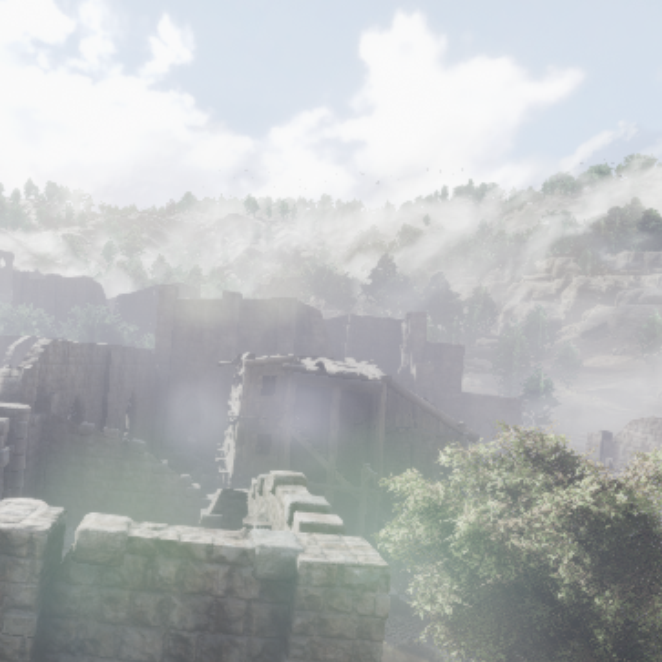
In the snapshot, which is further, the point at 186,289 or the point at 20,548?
the point at 186,289

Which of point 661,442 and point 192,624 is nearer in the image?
point 192,624

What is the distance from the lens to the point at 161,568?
25.3 feet

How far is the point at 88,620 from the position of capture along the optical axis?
24.4 ft

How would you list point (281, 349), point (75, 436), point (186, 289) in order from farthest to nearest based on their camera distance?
point (186, 289)
point (281, 349)
point (75, 436)

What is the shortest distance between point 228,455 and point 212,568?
76.7ft

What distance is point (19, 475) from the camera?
20.2 m

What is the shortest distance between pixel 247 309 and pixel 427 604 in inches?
1206

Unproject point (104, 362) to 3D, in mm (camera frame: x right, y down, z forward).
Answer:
(-13248, 1886, 32305)

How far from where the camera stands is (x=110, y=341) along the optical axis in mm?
56567

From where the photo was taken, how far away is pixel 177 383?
4293cm

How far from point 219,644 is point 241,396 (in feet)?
65.9

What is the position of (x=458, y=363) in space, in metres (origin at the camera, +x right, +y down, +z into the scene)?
(11.41, 3.28, 56.85)

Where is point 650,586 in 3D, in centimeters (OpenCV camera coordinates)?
(613, 507, 1240)

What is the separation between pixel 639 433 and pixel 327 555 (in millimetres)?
46847

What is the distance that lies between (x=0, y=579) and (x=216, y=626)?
2959 mm

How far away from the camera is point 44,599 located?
7.34m

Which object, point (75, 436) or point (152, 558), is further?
point (75, 436)

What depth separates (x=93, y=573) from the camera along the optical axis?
7.51 metres

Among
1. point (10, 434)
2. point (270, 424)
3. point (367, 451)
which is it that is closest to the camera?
point (10, 434)

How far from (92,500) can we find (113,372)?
9665 mm

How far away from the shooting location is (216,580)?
7.88 meters

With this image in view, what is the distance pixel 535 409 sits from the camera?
65631 millimetres
